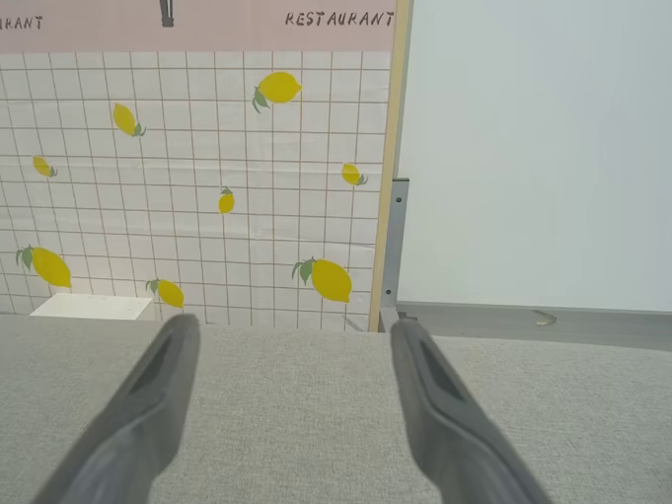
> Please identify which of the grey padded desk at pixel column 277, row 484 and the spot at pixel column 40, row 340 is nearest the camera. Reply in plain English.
Of the grey padded desk at pixel column 277, row 484 and the spot at pixel column 40, row 340, nearest the camera position is the grey padded desk at pixel column 277, row 484.
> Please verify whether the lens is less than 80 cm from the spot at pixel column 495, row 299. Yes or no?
no
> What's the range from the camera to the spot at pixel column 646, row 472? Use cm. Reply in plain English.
The distance from the camera to the spot at pixel column 646, row 472 is 30.9 cm.
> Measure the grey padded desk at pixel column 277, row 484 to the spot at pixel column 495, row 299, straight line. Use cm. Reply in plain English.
A straight line from the grey padded desk at pixel column 277, row 484 to the spot at pixel column 495, row 299 would be 98.2 cm long.
